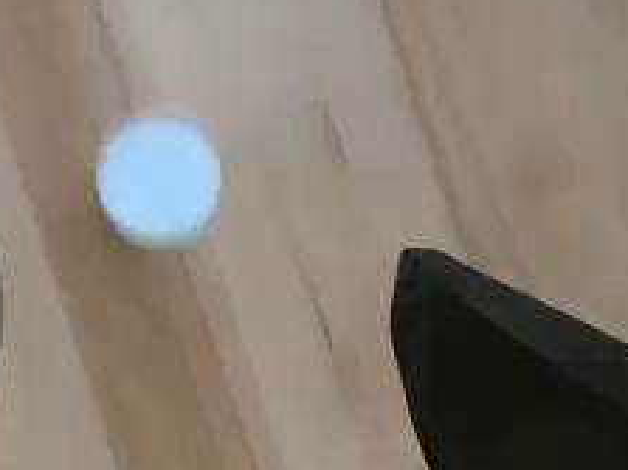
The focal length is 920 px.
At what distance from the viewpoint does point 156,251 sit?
0.251 m

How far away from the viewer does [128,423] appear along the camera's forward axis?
24.9cm

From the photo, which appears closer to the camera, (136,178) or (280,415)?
(136,178)

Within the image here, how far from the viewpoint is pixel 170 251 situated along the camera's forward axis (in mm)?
252

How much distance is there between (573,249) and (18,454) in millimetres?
166

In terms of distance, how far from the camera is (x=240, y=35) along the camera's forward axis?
0.258 metres

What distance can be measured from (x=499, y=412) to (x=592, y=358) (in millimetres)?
10

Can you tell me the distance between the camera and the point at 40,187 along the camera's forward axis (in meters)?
0.242

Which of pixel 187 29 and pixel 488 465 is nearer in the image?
pixel 488 465

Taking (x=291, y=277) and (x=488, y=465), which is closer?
(x=488, y=465)

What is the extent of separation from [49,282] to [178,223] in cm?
6.9

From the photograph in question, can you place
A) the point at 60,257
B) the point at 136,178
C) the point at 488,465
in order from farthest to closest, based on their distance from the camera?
the point at 60,257
the point at 136,178
the point at 488,465

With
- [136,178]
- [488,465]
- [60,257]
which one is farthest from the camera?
[60,257]

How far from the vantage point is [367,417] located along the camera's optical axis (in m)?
0.268

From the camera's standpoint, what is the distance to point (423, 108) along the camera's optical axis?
27.3 cm

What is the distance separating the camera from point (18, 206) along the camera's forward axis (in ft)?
0.789

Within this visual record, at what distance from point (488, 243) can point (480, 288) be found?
7.16 inches

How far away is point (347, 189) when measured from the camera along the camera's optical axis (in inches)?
10.50

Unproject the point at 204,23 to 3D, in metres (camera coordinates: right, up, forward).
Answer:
(-0.031, 0.060, 0.255)

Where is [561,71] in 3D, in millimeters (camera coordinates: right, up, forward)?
(70, 49, 285)

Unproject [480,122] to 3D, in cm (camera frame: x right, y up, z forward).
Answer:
(4.6, 3.3, 27.8)

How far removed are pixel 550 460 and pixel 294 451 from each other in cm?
18.7

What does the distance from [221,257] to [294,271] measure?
0.069ft
